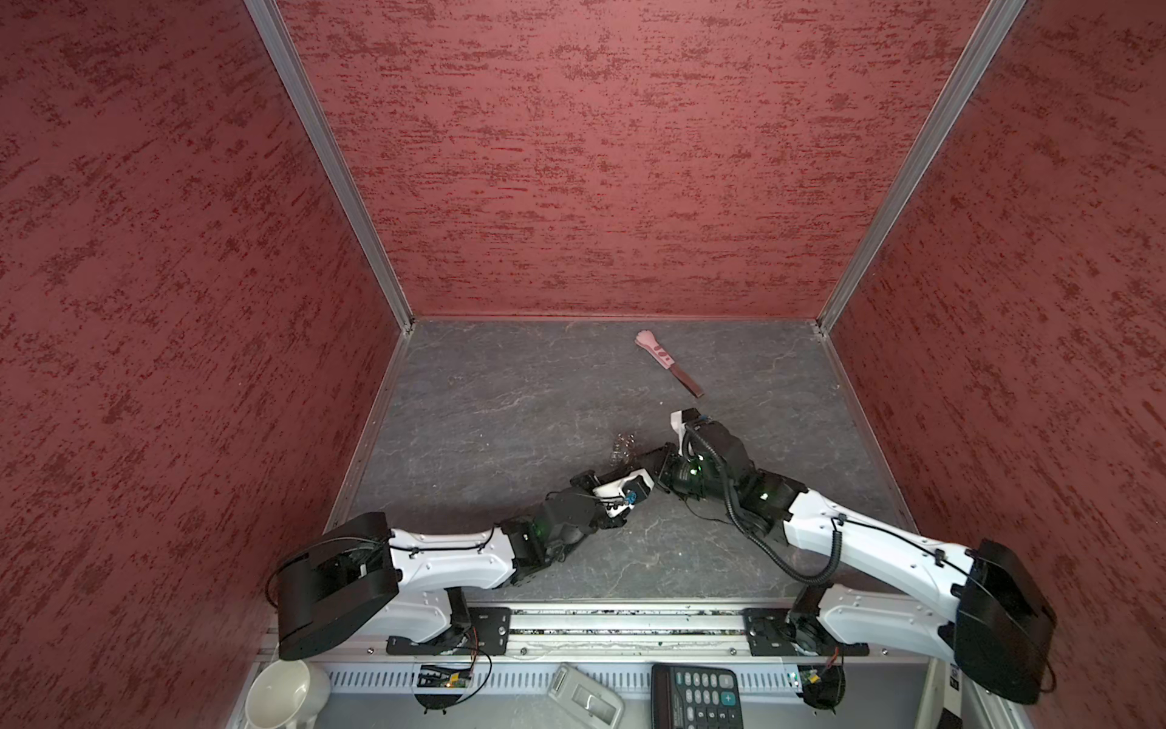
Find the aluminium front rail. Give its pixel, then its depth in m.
(540, 632), 0.764 m
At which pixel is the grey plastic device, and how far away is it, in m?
(569, 686), 0.674 m
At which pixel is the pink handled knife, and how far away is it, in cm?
(645, 339), 115.1 cm
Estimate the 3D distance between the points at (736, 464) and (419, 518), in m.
0.639
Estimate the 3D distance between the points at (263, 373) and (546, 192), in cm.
64.1
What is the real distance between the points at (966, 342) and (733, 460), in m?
0.566
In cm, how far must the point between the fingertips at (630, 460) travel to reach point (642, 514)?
17.0
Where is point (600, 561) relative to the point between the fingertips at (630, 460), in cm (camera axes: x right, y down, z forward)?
-5.3, 20.2, 4.7
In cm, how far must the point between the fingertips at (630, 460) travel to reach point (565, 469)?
21.7
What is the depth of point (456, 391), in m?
1.081
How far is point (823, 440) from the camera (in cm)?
100.6
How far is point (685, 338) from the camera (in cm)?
121.0
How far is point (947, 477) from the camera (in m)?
0.845
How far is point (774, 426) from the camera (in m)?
1.025
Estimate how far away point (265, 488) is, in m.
0.744
